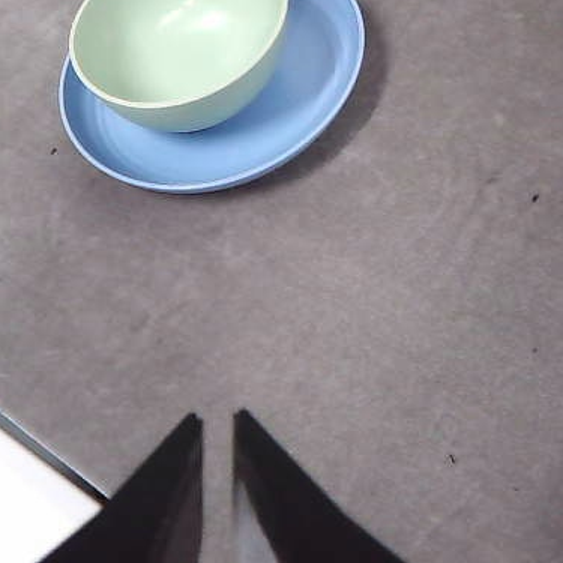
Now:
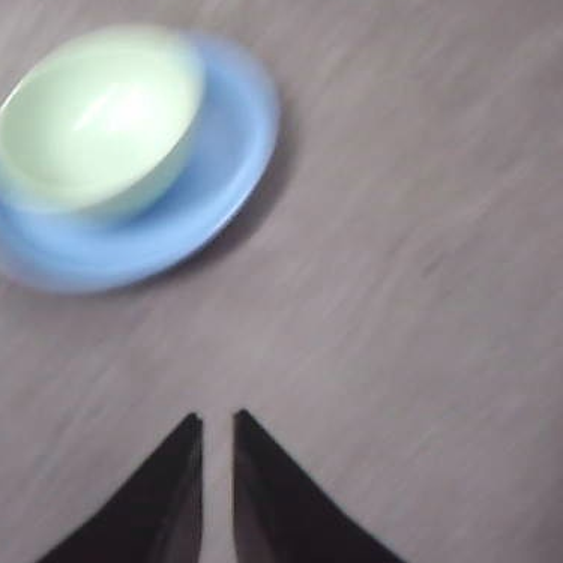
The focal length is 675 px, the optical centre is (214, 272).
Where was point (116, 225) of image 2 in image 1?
[197, 134]
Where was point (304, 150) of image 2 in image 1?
[396, 70]
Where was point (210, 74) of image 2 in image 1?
out of view
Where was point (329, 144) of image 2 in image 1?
[424, 66]
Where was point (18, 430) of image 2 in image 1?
[94, 326]
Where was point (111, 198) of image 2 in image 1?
[200, 104]
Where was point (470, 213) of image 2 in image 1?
out of view
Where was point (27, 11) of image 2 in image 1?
out of view
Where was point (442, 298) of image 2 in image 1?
[532, 230]
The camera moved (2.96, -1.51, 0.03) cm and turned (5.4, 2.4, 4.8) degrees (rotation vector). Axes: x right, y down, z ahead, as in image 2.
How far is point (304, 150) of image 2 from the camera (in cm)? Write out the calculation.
Match in image 1: (396, 70)
Lens distortion: small
With the camera's turn undone = (396, 70) rotated by (-5.4, -2.4, -4.8) degrees = (348, 126)
Parallax in x = 348 - 304 = 44 px
Pixels from centre = 348 - 214 = 134 px
Depth = (focal length * move right - pixels from centre * move ahead) / parallax = (675 * 2.96 - 134 * 0.03) / 44 = (1998 - 4.02) / 44 = 1993.98 / 44 = 45.3 cm
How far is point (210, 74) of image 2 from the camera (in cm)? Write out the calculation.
Match in image 1: out of view, so can't triangulate
Depth by eye ≈ 48.4 cm
